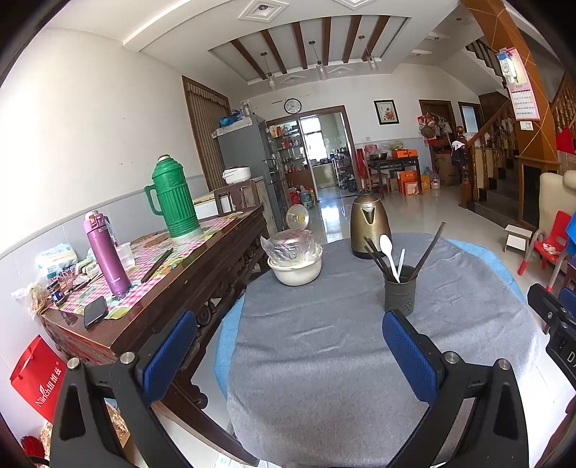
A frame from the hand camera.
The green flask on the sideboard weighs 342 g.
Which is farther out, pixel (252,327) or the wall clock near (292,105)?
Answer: wall clock near (292,105)
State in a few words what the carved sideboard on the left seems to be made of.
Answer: Dark polished wood
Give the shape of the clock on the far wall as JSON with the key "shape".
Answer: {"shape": "round"}
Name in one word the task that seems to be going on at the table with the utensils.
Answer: Tidying
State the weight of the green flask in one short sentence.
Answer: The green flask weighs 342 g.
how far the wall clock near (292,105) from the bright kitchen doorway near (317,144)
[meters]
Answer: 0.99
